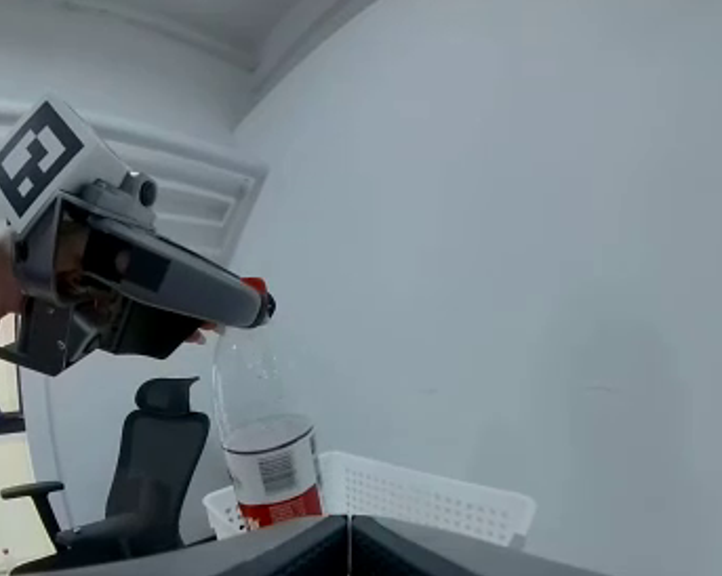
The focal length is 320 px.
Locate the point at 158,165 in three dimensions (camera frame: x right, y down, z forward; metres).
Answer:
(-0.859, -0.561, 1.240)

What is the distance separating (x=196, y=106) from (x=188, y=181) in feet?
2.173

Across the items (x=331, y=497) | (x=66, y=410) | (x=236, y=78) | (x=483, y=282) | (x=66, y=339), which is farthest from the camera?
(x=236, y=78)

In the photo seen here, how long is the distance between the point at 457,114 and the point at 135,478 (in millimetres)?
1699

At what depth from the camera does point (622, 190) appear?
1.902ft

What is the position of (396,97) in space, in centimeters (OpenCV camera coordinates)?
(11.8, -64.3, 102.5)

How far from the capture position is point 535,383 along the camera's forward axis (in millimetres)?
650

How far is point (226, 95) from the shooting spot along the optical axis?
1847 mm

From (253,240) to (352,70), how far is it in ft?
2.868

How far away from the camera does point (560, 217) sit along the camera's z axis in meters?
0.664

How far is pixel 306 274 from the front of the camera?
1.233m

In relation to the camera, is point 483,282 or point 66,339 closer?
point 66,339

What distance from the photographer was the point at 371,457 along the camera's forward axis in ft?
3.050

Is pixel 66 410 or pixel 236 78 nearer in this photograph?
pixel 66 410

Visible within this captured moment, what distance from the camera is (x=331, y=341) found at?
1.105m

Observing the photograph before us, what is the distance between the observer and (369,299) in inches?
39.81

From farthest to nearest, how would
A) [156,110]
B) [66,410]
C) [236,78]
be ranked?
[236,78] > [156,110] > [66,410]

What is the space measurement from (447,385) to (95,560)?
104.8 cm

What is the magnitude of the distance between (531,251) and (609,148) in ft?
0.983

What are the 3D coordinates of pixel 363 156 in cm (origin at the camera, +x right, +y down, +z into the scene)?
(0.8, -45.8, 109.8)

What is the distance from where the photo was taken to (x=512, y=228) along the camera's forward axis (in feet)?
2.424

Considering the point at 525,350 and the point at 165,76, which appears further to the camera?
the point at 165,76

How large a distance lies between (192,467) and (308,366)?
22.67 inches
